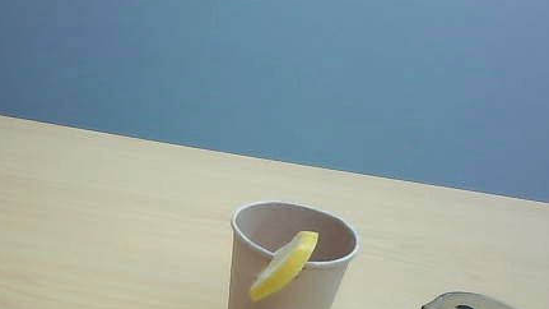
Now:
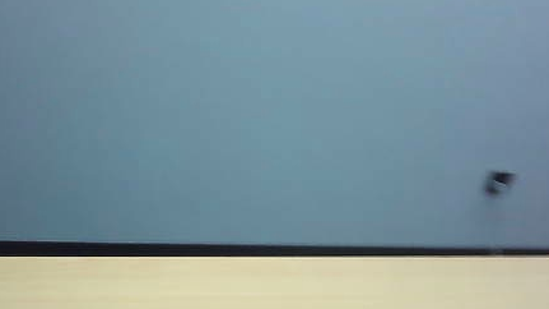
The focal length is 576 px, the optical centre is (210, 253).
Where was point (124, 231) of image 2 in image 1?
hidden
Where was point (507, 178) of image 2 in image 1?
out of view
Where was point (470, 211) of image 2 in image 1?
out of view
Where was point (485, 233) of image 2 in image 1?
out of view
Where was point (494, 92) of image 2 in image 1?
out of view
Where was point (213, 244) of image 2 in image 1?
hidden
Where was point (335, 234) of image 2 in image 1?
hidden
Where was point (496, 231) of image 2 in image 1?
out of view
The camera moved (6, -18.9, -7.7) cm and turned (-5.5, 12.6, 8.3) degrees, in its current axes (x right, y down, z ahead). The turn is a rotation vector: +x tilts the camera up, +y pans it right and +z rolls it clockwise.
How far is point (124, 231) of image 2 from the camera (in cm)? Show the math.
In image 1: hidden, so can't triangulate
Depth: about 198.5 cm
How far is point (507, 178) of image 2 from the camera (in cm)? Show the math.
In image 1: out of view, so can't triangulate
Depth: about 224.7 cm
